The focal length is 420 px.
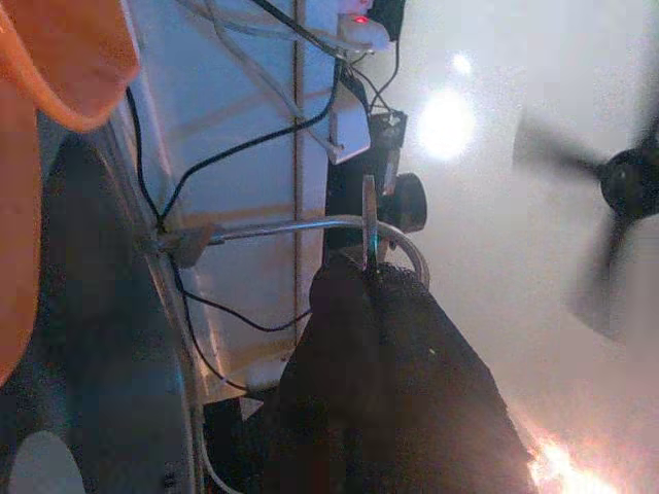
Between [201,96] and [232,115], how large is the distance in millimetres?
40

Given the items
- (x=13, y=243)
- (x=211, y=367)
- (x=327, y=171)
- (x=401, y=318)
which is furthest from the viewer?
(x=211, y=367)

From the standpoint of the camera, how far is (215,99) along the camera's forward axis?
0.464 m

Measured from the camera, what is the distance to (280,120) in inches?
19.77

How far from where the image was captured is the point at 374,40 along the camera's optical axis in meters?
0.442

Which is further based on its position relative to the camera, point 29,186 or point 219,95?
point 219,95

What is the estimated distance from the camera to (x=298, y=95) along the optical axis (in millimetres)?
477

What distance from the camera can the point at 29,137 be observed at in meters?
0.171

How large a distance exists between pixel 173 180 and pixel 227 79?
0.146 metres

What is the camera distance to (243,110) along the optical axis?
1.580 feet

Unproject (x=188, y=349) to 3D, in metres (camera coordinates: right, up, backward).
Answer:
(-0.235, -0.165, -0.673)

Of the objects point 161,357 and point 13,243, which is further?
point 161,357

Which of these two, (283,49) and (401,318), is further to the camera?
(283,49)

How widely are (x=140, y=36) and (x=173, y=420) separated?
1.571 feet

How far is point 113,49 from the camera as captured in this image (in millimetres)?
160

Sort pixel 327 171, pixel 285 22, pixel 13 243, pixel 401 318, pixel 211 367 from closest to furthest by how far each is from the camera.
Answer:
pixel 401 318, pixel 13 243, pixel 285 22, pixel 327 171, pixel 211 367

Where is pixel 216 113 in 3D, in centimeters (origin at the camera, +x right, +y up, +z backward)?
(-13.5, 15.5, -47.7)

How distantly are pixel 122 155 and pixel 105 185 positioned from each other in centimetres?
3.5

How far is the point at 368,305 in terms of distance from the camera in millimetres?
75

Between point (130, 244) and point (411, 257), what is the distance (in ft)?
1.057

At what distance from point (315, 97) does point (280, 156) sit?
97mm

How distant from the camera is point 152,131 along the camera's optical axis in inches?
18.44

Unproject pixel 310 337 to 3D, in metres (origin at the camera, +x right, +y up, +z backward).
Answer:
(-0.004, -0.015, -0.070)
